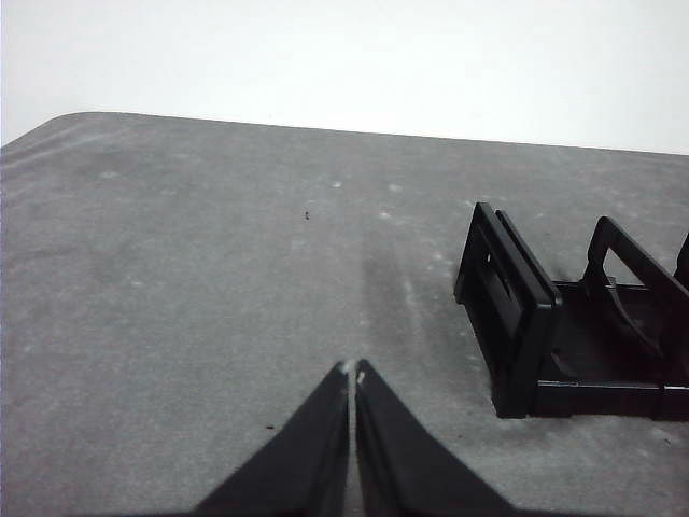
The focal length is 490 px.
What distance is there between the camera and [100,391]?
0.269 m

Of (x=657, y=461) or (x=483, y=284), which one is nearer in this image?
(x=657, y=461)

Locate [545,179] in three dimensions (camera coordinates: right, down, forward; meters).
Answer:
(0.240, -0.100, 0.612)

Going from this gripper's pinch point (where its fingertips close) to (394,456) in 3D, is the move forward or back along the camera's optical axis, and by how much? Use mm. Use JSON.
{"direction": "back", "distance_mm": 44}

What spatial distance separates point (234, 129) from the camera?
68.3cm

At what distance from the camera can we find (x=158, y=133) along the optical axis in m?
0.644

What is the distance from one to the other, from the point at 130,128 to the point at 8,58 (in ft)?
0.642

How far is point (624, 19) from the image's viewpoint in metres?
0.636

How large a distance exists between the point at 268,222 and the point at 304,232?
0.037 metres

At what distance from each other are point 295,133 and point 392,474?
65.7 centimetres

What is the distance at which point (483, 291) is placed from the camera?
1.067 ft

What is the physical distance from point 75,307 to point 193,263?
87mm

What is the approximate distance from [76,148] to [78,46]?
6.76 inches

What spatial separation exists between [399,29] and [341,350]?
49.0 cm

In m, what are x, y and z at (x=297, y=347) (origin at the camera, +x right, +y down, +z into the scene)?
(-0.035, 0.056, 0.312)

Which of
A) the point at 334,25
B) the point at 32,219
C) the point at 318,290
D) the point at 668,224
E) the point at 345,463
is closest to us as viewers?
the point at 345,463

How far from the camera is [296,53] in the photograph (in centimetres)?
65.4

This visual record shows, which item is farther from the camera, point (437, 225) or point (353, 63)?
point (353, 63)

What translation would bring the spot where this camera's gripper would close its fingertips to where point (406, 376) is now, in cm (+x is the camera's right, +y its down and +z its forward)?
(3.2, 4.2, 17.4)

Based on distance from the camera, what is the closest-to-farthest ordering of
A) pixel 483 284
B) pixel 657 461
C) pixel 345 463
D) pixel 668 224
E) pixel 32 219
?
pixel 345 463 → pixel 657 461 → pixel 483 284 → pixel 32 219 → pixel 668 224

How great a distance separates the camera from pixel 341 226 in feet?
1.503

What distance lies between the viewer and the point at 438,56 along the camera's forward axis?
0.658 metres

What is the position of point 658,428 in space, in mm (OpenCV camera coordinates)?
(174, 96, 279)

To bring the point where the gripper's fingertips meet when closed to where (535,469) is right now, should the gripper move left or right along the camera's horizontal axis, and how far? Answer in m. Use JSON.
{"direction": "right", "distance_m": 0.092}

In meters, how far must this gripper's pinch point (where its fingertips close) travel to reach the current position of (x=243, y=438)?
0.152

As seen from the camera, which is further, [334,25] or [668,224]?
[334,25]

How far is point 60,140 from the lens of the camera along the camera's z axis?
1.944 feet
